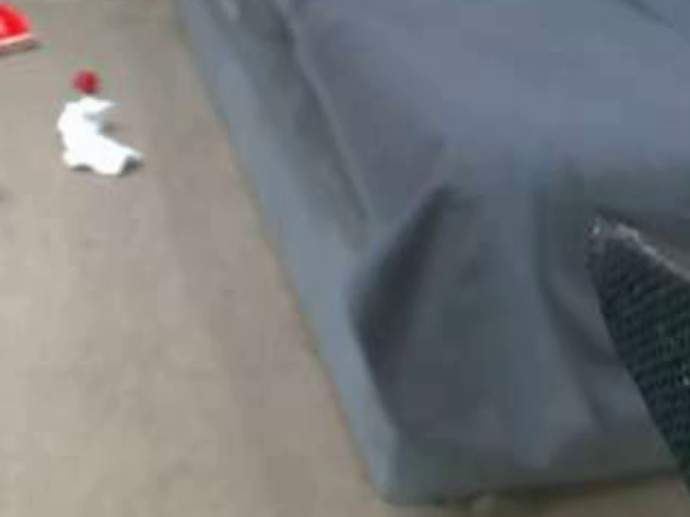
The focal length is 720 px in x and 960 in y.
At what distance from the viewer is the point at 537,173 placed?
1.738 ft

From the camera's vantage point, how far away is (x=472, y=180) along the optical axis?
523 mm

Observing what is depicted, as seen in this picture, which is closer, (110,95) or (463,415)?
(463,415)

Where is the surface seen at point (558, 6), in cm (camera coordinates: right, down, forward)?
(21.7, -19.5, 79.7)

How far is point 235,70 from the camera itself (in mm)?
1112

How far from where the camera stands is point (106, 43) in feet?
4.85

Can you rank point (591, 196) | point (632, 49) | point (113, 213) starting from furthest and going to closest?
point (113, 213) → point (632, 49) → point (591, 196)

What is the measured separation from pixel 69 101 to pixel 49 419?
607 mm

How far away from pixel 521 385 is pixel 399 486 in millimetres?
180

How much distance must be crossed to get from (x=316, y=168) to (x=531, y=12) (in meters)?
0.24

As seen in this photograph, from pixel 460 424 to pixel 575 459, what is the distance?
0.20 metres

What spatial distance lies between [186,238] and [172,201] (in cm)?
8.9

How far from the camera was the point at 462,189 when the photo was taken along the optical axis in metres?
0.52

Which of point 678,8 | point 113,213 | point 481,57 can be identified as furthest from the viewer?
point 113,213

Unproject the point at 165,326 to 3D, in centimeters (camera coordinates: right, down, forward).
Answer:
(-20.9, 5.9, 82.9)

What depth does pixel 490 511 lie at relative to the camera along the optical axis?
716mm

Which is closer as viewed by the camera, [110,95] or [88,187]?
[88,187]

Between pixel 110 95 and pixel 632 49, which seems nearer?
pixel 632 49

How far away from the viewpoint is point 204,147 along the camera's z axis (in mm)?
1182

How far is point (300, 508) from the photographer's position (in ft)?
2.22

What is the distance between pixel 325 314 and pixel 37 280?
355 mm

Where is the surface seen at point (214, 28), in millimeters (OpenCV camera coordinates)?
(-224, -293, 1229)

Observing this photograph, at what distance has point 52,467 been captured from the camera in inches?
25.40
